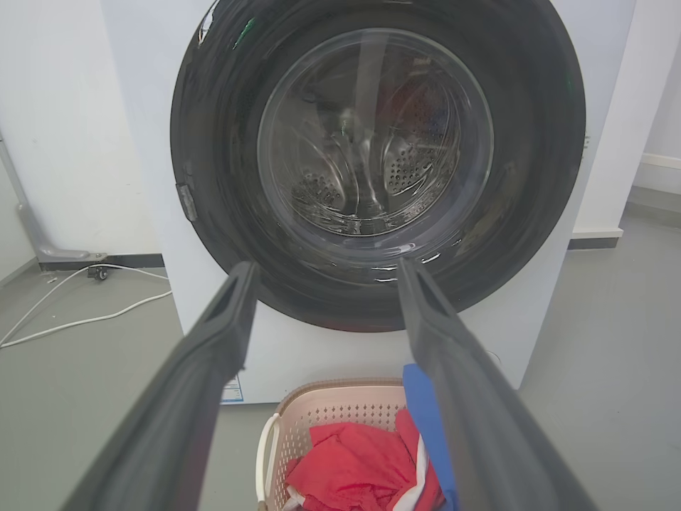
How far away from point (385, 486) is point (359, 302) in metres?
0.243

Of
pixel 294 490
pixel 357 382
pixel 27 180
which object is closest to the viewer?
pixel 294 490

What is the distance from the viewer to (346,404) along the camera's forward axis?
0.570 m

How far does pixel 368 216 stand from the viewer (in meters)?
0.538

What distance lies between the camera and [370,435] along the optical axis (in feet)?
1.783

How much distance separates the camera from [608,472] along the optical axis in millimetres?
564

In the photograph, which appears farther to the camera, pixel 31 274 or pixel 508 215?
pixel 31 274

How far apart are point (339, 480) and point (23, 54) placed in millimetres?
1223

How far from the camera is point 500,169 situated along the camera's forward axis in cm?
44.2

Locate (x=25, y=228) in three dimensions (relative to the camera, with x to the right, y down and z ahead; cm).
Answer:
(-98.3, -8.3, 106.1)

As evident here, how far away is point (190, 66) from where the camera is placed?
367 mm

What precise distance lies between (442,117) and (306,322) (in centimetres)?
34.5

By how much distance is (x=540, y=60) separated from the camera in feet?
1.191

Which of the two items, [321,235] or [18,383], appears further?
[18,383]

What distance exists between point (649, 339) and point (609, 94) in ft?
2.348

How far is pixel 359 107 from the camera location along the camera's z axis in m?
0.447

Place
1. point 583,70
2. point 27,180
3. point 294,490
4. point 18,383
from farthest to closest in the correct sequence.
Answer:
1. point 27,180
2. point 18,383
3. point 294,490
4. point 583,70

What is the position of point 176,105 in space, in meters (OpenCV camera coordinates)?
(-0.186, -0.169, 0.387)

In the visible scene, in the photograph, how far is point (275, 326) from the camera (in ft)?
1.889

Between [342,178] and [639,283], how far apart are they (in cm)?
106.1

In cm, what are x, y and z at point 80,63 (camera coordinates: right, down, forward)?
(-67.7, -49.8, 87.0)

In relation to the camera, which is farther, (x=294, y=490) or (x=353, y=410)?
(x=353, y=410)

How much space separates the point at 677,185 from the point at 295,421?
195.4 centimetres
